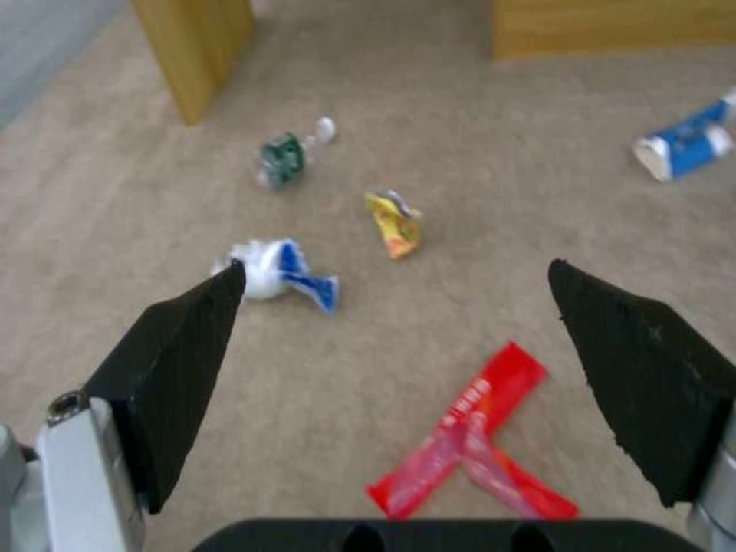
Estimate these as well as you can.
Depth estimate for the red paper located at column 468, row 444, please.
38.3 cm
Depth estimate for the blue-white wrapper located at column 280, row 274, please.
50.2 cm
Depth estimate for pixel column 280, row 207, please.
63.3 cm
